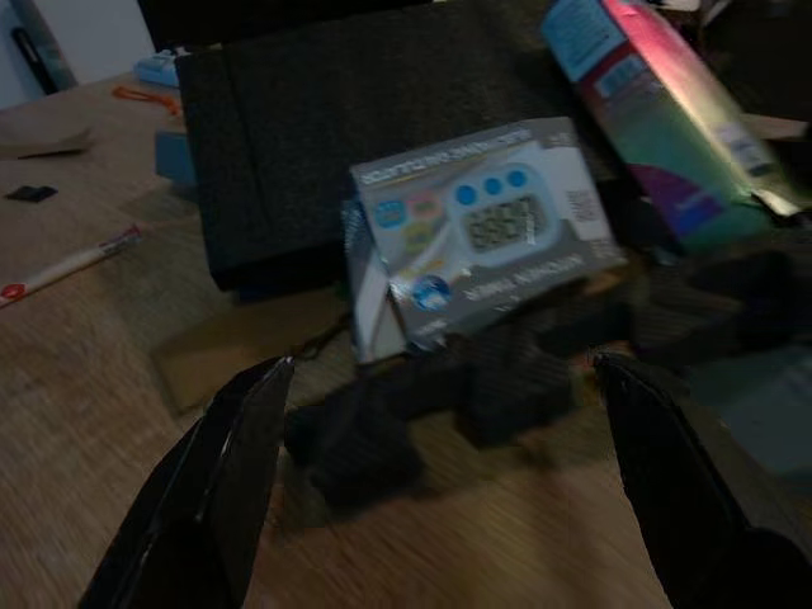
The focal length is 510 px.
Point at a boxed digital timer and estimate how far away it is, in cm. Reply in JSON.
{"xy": [486, 218], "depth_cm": 15.6}
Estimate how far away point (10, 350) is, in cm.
22.0
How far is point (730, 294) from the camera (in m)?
0.14
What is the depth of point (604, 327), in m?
0.14
